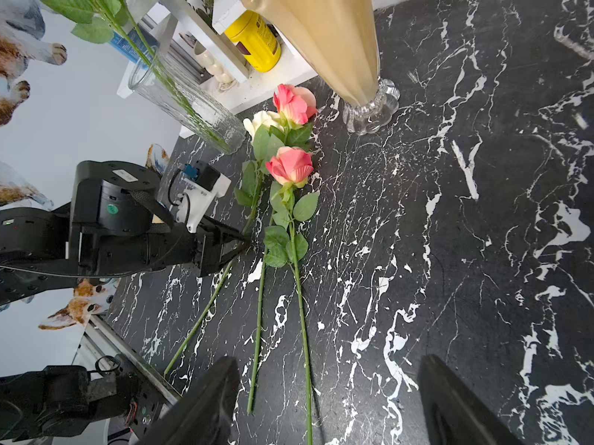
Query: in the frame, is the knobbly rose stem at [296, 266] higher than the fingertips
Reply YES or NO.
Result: YES
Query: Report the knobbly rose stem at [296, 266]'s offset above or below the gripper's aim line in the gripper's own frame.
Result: down 130 millimetres
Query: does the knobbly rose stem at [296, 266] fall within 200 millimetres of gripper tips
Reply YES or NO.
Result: NO
